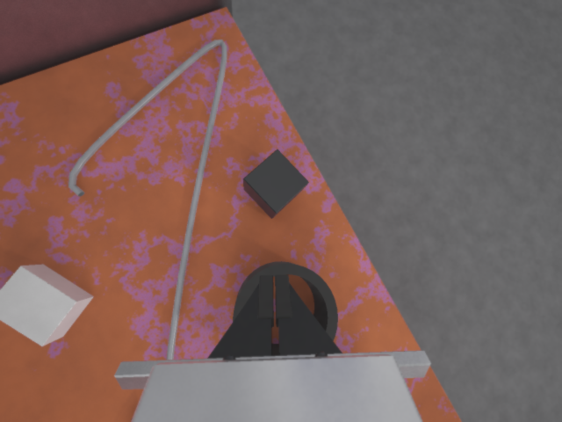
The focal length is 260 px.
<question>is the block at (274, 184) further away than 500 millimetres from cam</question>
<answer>No.</answer>
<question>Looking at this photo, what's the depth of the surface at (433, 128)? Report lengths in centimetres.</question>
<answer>107.4 centimetres.</answer>
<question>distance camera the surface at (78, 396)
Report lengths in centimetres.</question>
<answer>24.1 centimetres.</answer>
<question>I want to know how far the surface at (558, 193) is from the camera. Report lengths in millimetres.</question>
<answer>1104 millimetres.</answer>
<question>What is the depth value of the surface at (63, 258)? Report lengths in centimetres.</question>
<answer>25.6 centimetres.</answer>
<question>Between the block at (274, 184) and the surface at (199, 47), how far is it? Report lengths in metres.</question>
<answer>0.204 metres.</answer>
